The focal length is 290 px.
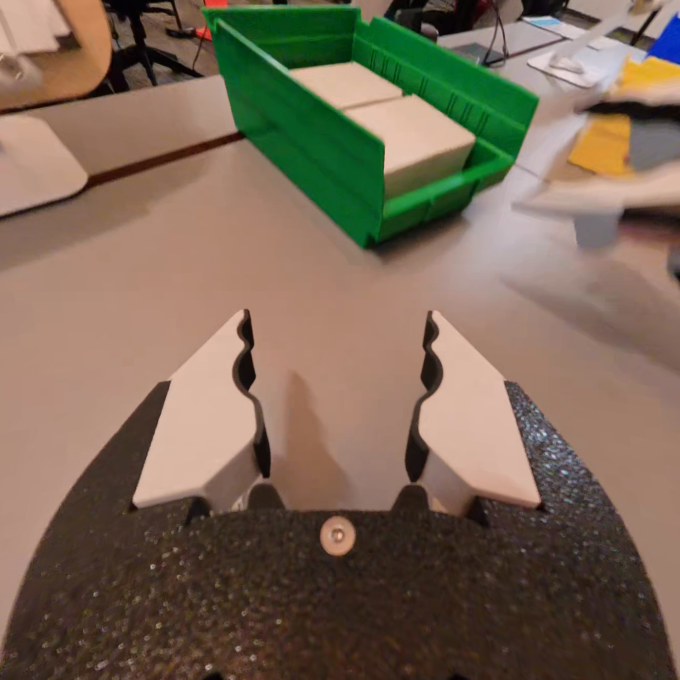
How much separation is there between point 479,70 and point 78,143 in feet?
1.448

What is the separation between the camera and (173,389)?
0.086 meters

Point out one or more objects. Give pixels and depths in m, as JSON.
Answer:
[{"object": "grey table", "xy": [154, 294], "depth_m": 0.229}, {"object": "green bin", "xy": [305, 147], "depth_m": 0.269}]

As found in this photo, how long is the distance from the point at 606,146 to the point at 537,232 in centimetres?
24.1

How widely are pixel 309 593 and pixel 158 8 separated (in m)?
2.608

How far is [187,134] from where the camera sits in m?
0.353

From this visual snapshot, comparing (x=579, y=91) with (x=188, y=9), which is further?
(x=188, y=9)

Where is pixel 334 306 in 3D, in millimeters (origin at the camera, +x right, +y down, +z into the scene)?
(-4, -29, 245)

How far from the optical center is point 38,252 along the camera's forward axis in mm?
235

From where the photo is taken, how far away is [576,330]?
26.5 cm

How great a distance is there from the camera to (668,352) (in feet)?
0.868

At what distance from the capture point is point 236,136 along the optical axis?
36.4cm

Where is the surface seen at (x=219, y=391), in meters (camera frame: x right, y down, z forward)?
(-0.036, 0.015, 0.085)

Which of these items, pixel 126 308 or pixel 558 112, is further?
pixel 558 112

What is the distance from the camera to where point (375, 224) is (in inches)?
9.66

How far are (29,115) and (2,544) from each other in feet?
1.474

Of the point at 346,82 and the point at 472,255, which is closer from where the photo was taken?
the point at 472,255

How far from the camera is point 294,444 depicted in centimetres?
18.4
